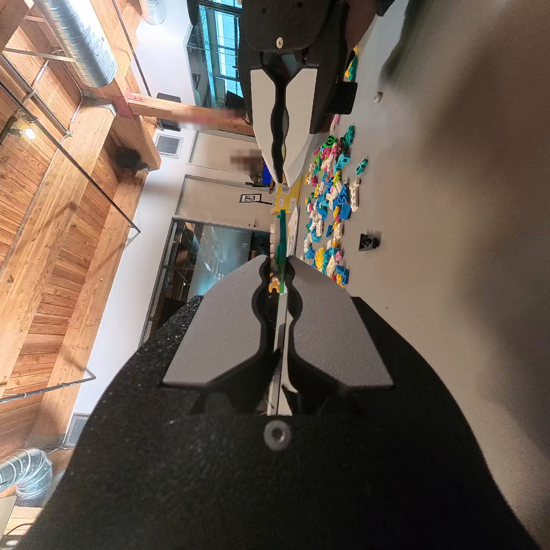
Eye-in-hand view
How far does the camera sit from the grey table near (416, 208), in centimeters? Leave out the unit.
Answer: 14.1
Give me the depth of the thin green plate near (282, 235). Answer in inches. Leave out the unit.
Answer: 4.6
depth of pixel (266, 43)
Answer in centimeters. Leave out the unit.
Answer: 17.5
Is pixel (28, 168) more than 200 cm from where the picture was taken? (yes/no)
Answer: yes
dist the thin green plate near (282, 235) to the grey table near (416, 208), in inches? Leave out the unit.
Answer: 3.5
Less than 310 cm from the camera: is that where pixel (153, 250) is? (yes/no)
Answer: no
